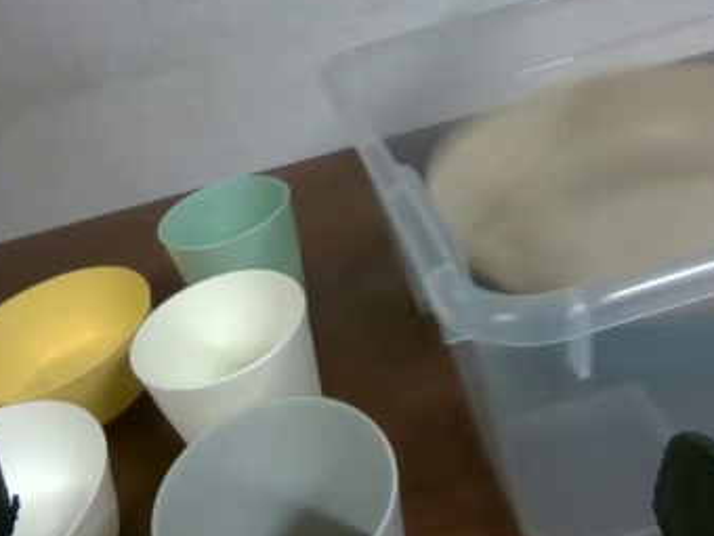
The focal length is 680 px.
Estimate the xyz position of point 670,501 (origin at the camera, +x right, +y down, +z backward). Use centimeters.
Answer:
(4.3, 3.2, -9.6)

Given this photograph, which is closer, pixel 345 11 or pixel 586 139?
pixel 586 139

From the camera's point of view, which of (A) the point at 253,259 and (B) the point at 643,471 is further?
(A) the point at 253,259

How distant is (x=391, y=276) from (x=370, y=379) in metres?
0.09

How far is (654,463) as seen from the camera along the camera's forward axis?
22.7 centimetres

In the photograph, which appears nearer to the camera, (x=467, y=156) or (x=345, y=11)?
(x=467, y=156)

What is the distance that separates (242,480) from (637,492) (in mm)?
135

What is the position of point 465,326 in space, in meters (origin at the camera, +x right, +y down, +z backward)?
(0.028, 0.015, -0.179)

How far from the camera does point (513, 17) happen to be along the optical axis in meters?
0.39

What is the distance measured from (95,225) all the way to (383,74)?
0.33 m

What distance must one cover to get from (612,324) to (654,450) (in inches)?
2.85

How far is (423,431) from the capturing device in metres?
0.33

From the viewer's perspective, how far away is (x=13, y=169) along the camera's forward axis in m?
0.59

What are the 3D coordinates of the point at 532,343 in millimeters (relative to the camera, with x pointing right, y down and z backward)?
(44, 19, -174)

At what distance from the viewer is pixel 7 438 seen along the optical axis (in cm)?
32.8

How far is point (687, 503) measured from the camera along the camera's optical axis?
0.300 feet

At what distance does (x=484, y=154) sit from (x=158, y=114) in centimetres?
31.2

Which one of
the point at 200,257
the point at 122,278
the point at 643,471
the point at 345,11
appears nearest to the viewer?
the point at 643,471

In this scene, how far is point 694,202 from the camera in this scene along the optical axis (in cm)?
37.6

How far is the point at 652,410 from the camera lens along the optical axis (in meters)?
0.21

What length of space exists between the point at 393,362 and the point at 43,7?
1.329ft

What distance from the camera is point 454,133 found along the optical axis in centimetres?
41.4

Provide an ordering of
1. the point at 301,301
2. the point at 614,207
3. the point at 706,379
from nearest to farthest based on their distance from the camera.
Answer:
the point at 706,379 < the point at 301,301 < the point at 614,207
